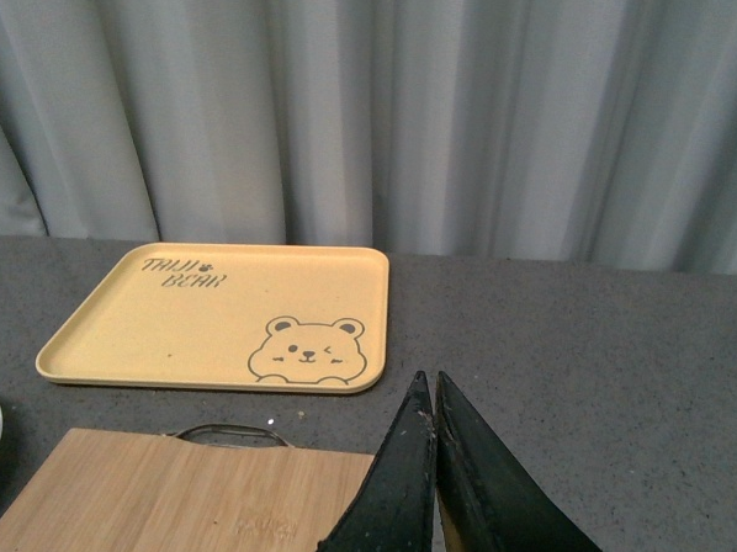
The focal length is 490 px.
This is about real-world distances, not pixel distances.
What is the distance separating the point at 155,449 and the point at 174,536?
7.4 centimetres

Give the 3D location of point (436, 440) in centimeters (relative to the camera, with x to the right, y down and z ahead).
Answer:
(1.1, 2.7, 8.1)

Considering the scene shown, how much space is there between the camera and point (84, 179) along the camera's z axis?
0.581 metres

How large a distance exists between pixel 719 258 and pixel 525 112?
302mm

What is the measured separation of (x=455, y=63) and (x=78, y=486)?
49.0 cm

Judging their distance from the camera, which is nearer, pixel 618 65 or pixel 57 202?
pixel 618 65

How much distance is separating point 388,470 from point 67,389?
45.0 cm

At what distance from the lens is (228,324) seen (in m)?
0.497

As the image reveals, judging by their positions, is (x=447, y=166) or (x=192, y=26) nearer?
(x=192, y=26)

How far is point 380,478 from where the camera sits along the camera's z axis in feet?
0.229

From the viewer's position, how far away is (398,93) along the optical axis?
0.550 metres

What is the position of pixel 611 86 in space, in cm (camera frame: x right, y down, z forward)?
(25.2, -19.6, 49.9)

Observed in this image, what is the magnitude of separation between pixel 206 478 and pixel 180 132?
38.3 centimetres

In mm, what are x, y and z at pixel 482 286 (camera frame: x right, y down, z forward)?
(130, 12, 559)

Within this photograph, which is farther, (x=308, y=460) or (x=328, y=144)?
(x=328, y=144)

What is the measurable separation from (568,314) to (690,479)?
0.198 m

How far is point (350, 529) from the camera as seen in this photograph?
0.201 feet

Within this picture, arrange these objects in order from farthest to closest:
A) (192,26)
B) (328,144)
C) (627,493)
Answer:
(328,144) > (192,26) > (627,493)

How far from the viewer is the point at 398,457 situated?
0.242 ft

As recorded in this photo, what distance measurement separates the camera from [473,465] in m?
0.072

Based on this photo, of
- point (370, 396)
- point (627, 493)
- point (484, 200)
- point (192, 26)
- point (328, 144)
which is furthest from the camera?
point (484, 200)

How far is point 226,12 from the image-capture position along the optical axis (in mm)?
475

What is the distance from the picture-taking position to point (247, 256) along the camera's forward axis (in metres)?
0.612
